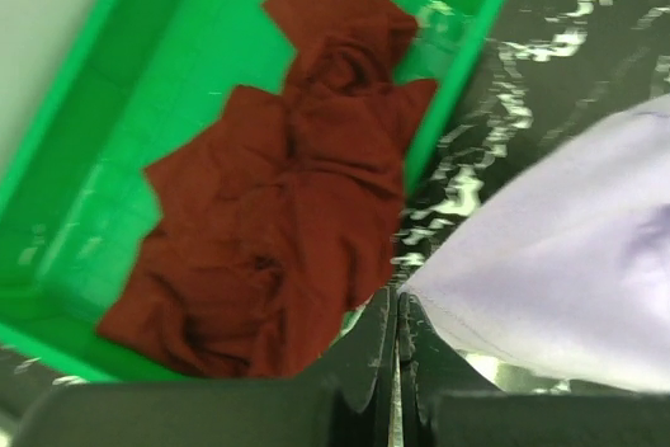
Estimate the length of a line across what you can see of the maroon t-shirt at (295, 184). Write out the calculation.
Real size ≈ 30.7 cm
Opposite edges: (167, 366), (413, 17)
Apparent size = √((413 − 167)² + (366 − 17)²) = 427 px
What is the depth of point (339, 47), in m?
0.326
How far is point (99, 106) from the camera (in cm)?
35.7
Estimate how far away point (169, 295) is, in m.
0.357
